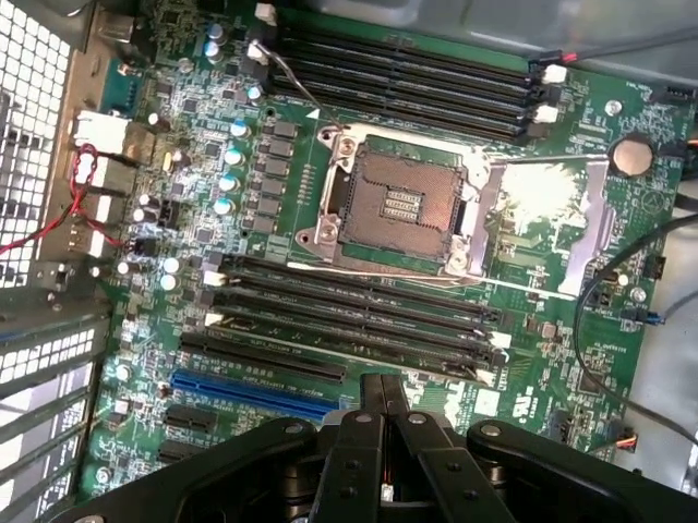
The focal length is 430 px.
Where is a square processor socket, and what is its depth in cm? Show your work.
Location: (398, 207)
Edges: (350, 193), (454, 216)
Span in pixels = sqrt((454 - 350)^2 + (216 - 193)^2) = 107 px
Physical span ≈ 5.6 cm
Depth = focal length * physical span / span in pixels = 430 * 5.6 / 107 = 22.5 cm
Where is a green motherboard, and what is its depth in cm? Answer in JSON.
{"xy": [545, 359], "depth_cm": 23.0}
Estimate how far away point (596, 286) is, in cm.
20.9
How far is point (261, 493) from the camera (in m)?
0.095
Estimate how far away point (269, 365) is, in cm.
22.4
